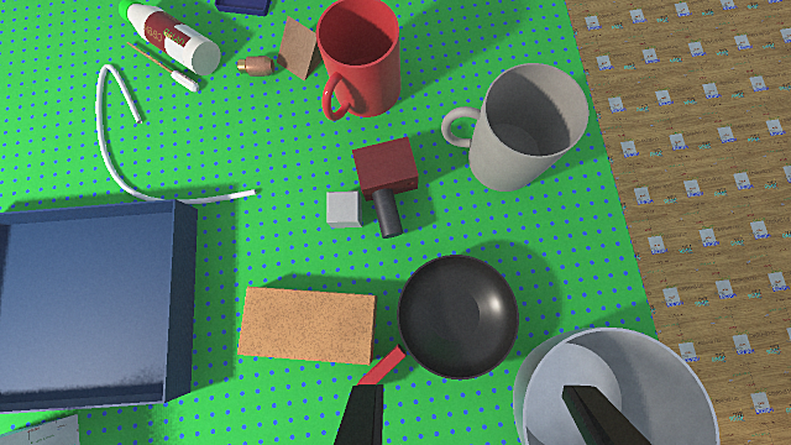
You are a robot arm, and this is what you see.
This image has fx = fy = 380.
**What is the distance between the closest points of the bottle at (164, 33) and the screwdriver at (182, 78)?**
approximately 1.1 cm

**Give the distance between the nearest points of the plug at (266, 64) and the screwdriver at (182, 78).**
approximately 5.7 cm

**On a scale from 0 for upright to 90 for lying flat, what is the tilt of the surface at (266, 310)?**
approximately 90°

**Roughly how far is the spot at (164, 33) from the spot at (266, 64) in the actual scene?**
approximately 12.7 cm

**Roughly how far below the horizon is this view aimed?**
approximately 78°

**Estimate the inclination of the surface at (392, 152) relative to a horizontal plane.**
approximately 0°

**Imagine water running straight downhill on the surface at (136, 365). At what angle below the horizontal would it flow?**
approximately 0°

